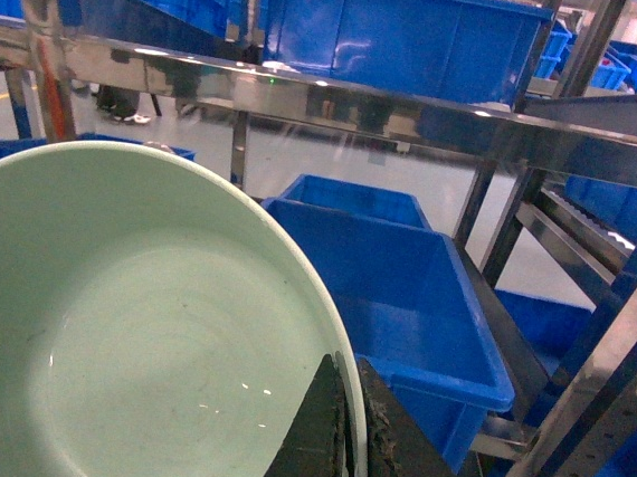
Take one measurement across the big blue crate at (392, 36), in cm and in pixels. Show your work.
True size ≈ 42.7 cm
Edges: (271, 18), (526, 57)
Apparent size = √((526 − 271)² + (57 − 18)²) = 258 px
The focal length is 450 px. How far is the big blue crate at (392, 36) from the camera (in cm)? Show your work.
Depth = focal length × true size ÷ apparent size = 450 × 42.7 ÷ 258 = 74.5 cm
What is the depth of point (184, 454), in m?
0.13
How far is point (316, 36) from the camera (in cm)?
74.4
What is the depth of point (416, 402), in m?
0.45
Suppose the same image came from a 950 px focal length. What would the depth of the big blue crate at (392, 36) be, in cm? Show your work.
Depth = focal length × true size ÷ apparent size = 950 × 42.7 ÷ 258 = 157.2 cm
